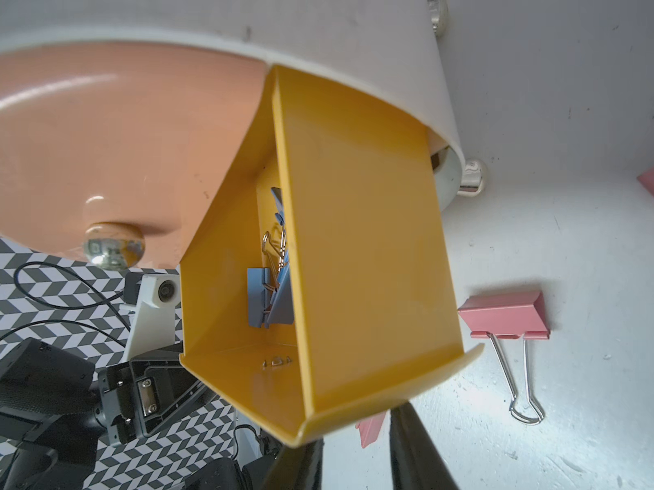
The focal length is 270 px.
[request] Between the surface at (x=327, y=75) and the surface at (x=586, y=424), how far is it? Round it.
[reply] 21 cm
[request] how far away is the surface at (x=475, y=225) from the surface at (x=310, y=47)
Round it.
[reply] 18 cm
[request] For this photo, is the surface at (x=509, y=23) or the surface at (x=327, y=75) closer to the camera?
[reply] the surface at (x=327, y=75)
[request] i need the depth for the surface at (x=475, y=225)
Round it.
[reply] 20 cm
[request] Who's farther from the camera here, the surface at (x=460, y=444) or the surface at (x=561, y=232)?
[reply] the surface at (x=460, y=444)
